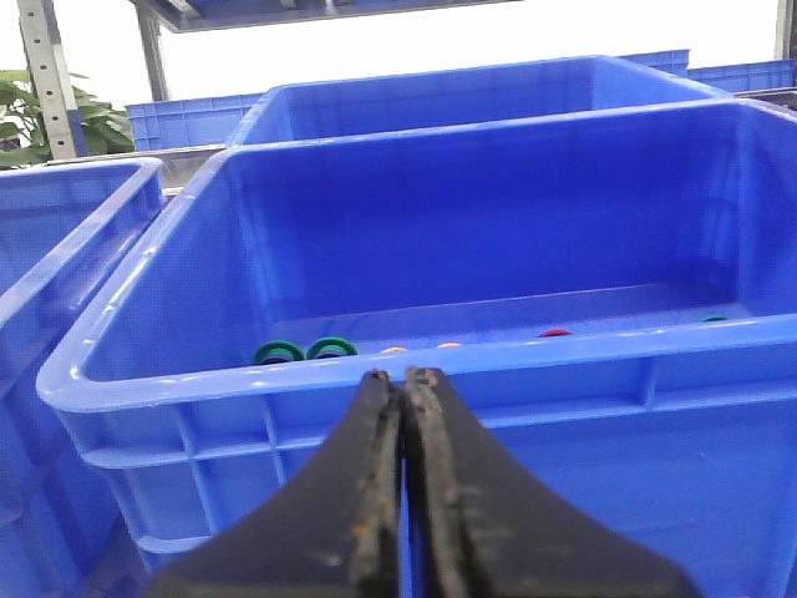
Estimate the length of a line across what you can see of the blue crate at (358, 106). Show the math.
Real span ≈ 43.1 cm
Opposite edges: (245, 117), (673, 76)
Apparent span = sqrt((673 - 245)^2 + (117 - 76)^2) = 430 px
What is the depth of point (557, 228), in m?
0.52
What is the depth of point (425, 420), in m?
0.09
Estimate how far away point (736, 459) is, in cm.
23.7
